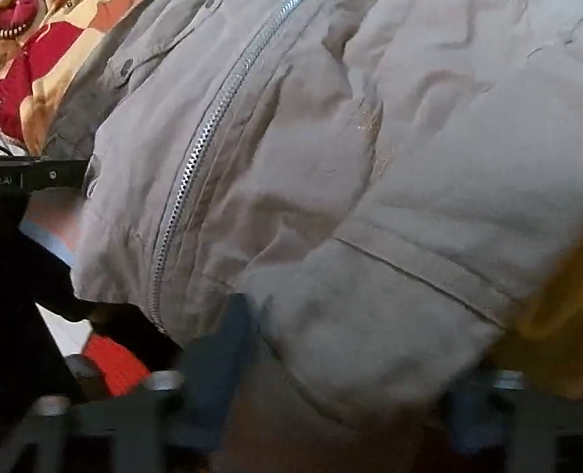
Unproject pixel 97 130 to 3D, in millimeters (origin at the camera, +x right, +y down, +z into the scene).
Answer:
(-139, -72, 249)

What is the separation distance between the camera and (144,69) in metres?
0.262

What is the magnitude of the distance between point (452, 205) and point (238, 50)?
14.2cm

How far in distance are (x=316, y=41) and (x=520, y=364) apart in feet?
0.554

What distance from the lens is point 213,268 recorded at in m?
0.180

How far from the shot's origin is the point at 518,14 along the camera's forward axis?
0.157m

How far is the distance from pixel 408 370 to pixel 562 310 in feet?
0.214

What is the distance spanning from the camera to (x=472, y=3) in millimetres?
165

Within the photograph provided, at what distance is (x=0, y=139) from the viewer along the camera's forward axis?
0.425 meters

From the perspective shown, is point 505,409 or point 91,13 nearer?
point 505,409

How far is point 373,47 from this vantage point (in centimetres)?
17.9

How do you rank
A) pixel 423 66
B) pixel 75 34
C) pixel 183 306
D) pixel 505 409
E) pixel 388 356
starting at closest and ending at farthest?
pixel 505 409
pixel 388 356
pixel 423 66
pixel 183 306
pixel 75 34

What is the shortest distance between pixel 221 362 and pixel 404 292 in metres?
0.050

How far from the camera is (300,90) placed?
17.5cm

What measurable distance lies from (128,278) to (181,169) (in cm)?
7.1

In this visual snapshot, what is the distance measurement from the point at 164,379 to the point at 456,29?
0.632 feet

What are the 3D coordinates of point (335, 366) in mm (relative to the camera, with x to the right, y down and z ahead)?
(11, 35, 102)

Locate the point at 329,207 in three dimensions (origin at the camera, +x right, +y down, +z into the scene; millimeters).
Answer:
(16, -12, 165)

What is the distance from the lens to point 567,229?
90 mm

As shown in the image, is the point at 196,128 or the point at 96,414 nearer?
the point at 96,414

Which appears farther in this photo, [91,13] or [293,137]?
[91,13]

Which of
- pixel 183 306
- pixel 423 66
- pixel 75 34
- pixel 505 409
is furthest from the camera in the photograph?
pixel 75 34

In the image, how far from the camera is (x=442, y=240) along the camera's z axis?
100 millimetres
